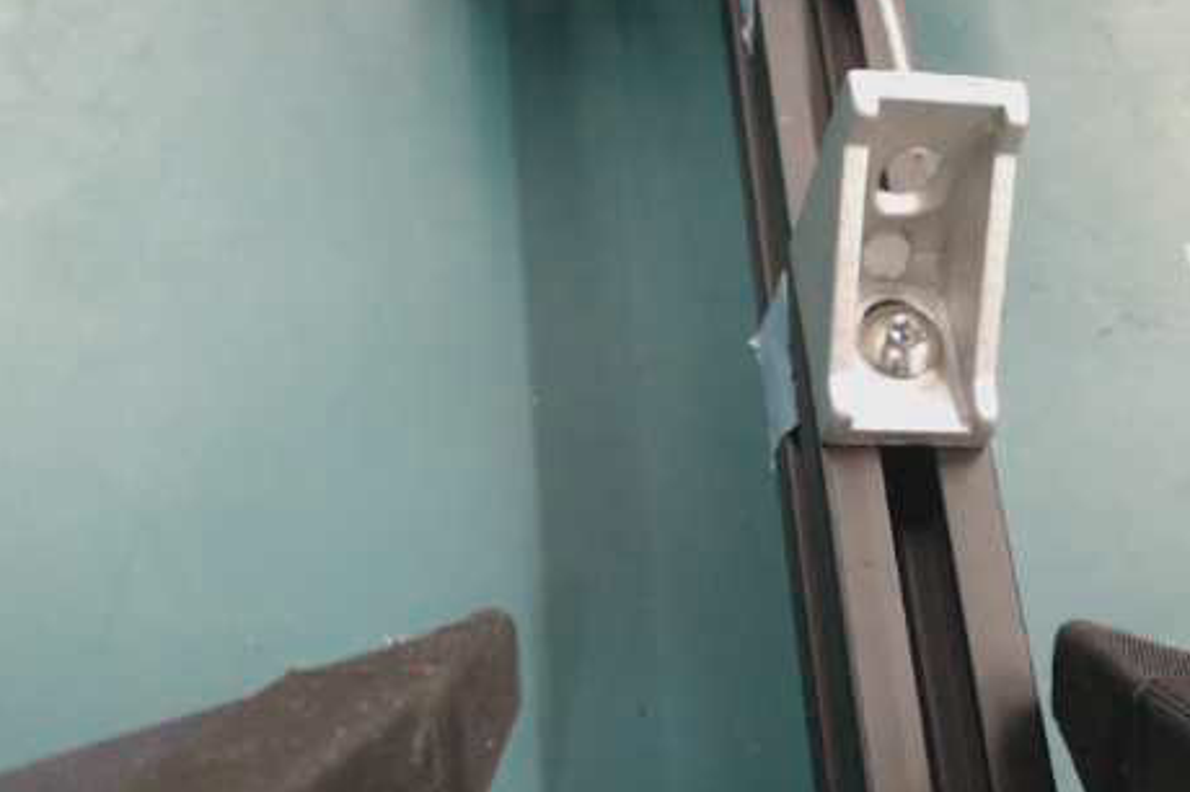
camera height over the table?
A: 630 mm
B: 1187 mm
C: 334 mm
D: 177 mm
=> D
